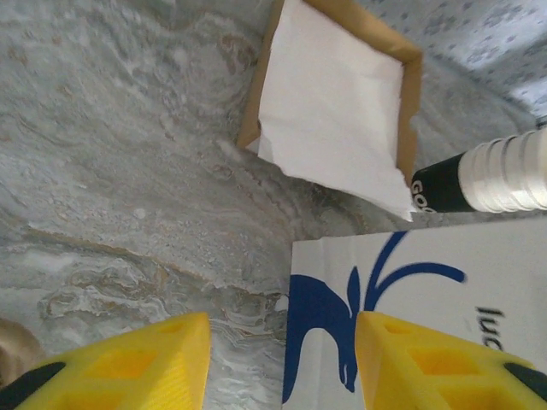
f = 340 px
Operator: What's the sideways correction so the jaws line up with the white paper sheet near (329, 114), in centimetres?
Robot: Something like 5.7 centimetres right.
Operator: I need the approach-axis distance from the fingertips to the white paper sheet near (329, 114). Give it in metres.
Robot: Roughly 0.342 metres.
